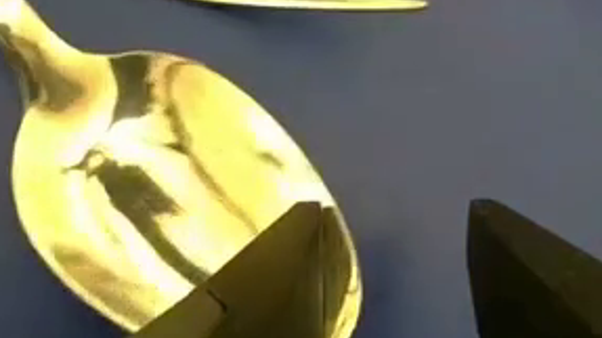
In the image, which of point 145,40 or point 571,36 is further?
point 571,36

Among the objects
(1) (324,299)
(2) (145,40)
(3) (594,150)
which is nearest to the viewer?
(1) (324,299)

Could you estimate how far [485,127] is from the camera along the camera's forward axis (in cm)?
13.5

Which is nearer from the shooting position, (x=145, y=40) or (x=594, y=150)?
(x=145, y=40)

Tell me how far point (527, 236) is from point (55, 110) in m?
0.074

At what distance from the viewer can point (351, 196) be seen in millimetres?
125

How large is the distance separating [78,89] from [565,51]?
100mm

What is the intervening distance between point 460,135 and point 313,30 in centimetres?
3.5

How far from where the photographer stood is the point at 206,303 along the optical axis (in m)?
0.072

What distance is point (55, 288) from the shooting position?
0.109 m

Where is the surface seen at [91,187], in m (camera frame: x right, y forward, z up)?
(-0.033, 0.108, -0.003)

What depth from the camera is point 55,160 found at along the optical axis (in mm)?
108

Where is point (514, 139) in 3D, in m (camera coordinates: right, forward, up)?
(0.043, 0.137, 0.006)

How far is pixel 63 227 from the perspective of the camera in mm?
107

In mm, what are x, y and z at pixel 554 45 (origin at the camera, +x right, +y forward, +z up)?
(55, 144, 27)

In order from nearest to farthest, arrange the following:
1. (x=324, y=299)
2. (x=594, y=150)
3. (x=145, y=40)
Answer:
(x=324, y=299)
(x=145, y=40)
(x=594, y=150)

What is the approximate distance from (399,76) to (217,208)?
47 mm

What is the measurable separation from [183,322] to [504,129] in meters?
0.089

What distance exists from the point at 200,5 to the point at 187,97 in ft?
0.074

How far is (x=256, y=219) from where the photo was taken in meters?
0.111

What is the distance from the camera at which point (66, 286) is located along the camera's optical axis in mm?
109

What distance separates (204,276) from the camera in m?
0.108

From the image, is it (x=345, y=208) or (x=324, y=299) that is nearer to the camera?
(x=324, y=299)
